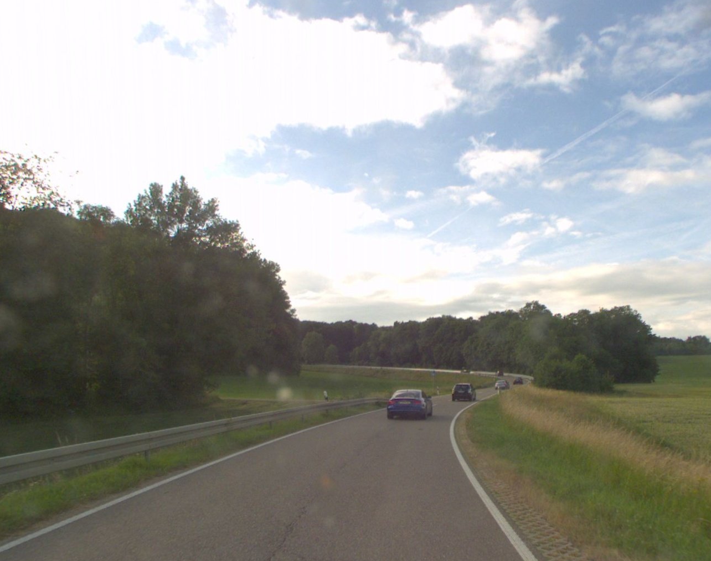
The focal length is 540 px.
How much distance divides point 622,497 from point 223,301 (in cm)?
4123

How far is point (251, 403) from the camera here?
50.6 m

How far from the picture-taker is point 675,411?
42.3m

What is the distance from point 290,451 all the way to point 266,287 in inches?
1484

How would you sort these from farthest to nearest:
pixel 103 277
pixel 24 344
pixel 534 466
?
pixel 103 277
pixel 24 344
pixel 534 466

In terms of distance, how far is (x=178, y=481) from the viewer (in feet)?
26.7

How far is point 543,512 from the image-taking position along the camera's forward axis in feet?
19.7

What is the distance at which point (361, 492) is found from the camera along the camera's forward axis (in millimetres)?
7321

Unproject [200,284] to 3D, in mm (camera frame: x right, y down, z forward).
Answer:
(-11788, 496, 42141)

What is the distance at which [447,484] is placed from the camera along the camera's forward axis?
26.1ft

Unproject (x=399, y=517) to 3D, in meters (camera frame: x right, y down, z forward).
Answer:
(0.51, 2.67, 5.79)

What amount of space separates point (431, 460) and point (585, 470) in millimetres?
3002

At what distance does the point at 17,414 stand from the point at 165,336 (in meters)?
11.7

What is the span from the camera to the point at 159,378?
142ft

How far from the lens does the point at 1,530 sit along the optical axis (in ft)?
17.4

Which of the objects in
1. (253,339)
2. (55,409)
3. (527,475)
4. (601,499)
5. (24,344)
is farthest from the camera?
(253,339)

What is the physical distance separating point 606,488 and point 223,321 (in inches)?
1611

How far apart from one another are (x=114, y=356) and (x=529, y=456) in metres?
40.5

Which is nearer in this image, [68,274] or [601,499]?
[601,499]

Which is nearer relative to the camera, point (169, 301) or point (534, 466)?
point (534, 466)

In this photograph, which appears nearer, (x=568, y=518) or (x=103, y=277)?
(x=568, y=518)

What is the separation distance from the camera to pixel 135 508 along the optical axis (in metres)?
6.33

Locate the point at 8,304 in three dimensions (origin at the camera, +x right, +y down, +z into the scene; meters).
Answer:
(-25.35, 1.89, 40.61)
